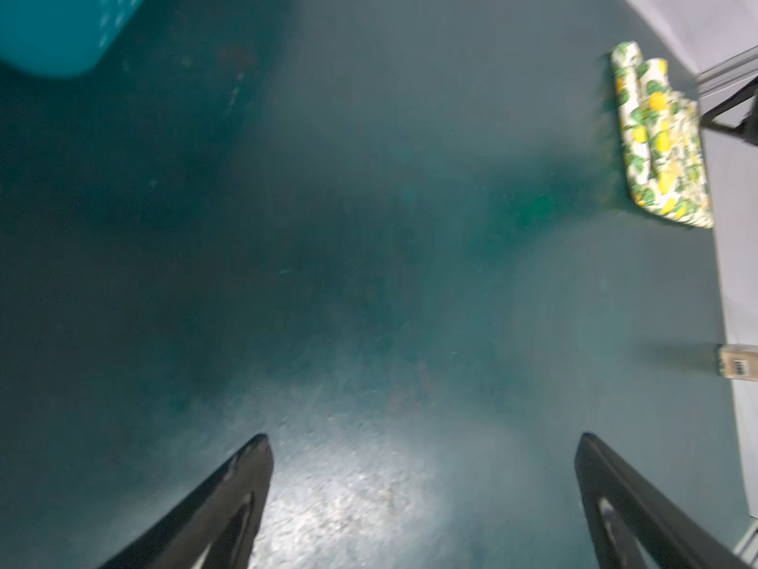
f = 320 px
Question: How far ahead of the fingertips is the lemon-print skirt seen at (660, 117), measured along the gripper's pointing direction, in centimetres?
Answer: 33.3 cm.

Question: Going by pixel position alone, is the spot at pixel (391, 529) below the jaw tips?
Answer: Yes.

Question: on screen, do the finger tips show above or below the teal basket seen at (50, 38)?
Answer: Below.

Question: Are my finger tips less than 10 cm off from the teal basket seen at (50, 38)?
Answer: No.

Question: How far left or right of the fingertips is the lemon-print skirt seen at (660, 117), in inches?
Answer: 10.8 in to the right.

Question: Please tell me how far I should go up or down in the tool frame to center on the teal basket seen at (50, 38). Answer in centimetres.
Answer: 10.6 cm up.

